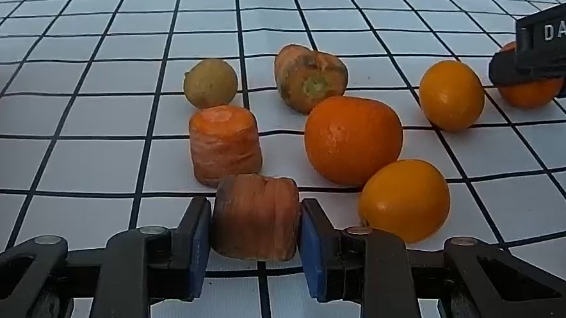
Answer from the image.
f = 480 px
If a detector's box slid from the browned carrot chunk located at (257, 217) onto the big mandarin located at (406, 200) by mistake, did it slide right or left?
right

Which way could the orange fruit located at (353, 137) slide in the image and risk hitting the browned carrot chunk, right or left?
left

